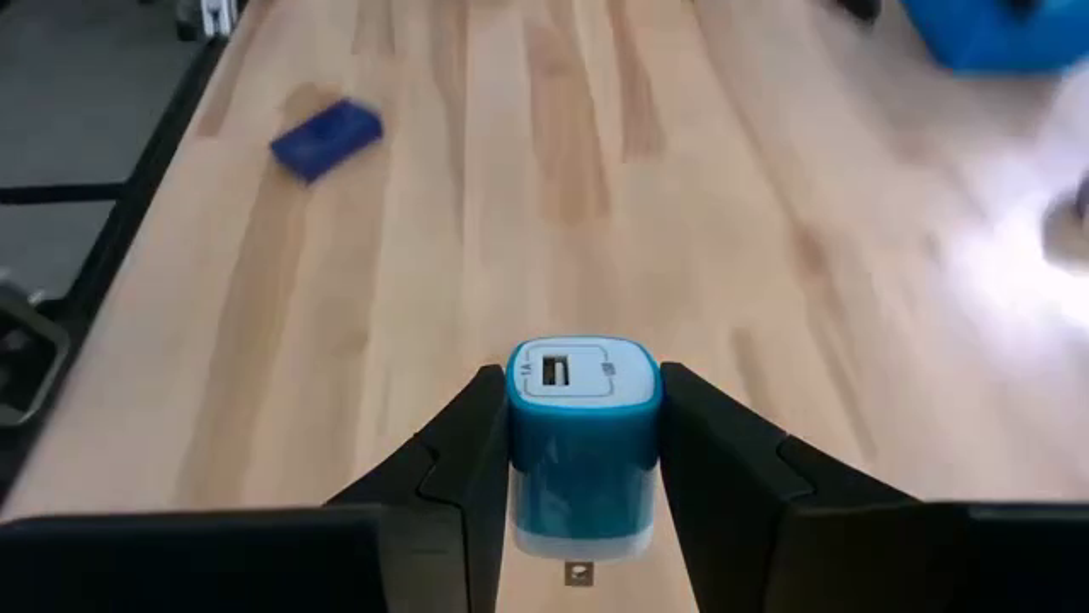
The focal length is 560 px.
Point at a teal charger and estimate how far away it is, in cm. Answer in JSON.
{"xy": [584, 380], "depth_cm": 10.2}
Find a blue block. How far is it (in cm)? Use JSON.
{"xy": [342, 128], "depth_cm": 34.4}
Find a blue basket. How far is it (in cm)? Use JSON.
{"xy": [984, 40], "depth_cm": 37.9}
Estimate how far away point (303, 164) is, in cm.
33.0
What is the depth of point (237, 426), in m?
0.249
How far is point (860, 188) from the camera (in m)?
0.333
